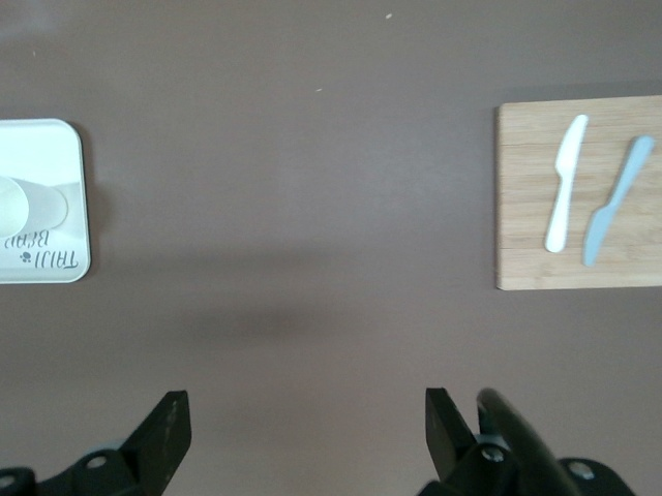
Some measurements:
Q1. Which is closer: the point at (432,211), the point at (513,469)?
A1. the point at (513,469)

Q2. Which is closer: the point at (50,438), the point at (571,167)?
A2. the point at (571,167)

Q3. What is the distance between the point at (50,438) and the point at (571,167), measured point to point, in m?
A3. 0.815 m

Q4. Range to the point at (495,334), in m?
A4. 0.539 m

